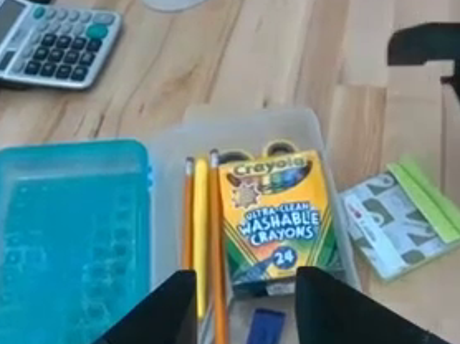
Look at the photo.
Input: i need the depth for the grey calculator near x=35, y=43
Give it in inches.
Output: 22.9 inches
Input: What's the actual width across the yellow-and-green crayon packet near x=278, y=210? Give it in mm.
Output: 78 millimetres
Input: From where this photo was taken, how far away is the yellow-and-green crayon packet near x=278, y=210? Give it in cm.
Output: 37.1 centimetres
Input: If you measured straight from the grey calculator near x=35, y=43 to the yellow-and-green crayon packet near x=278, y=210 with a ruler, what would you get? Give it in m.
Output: 0.359 metres
